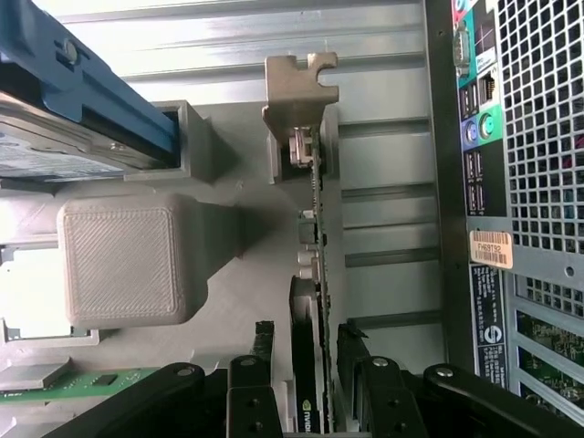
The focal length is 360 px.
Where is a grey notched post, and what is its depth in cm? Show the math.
Location: (297, 90)
Edges: (267, 100), (338, 96)
Span in pixels = √((338 - 267)² + (100 - 96)²) = 71 px
True span ≈ 1.9 cm
Depth = focal length · true span / span in pixels = 360 · 1.9 / 71 = 9.6 cm
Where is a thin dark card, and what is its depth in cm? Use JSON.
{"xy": [316, 228], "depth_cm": 14.5}
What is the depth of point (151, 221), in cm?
7.5
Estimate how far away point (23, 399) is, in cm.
18.8
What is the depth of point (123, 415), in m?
0.08
